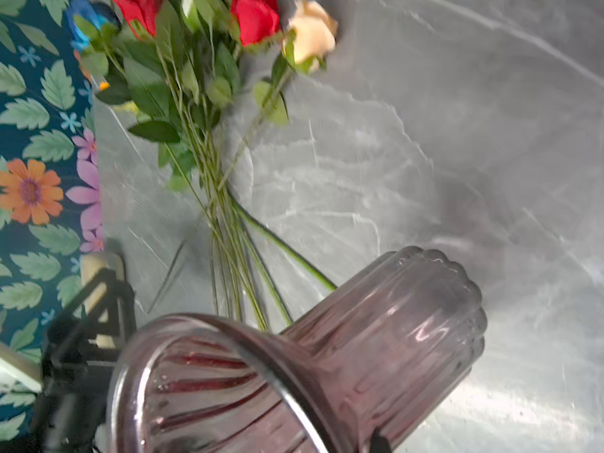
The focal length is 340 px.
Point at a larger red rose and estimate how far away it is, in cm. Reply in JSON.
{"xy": [254, 3], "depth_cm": 34.2}
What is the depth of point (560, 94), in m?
0.260
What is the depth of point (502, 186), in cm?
28.6
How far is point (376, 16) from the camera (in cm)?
32.7
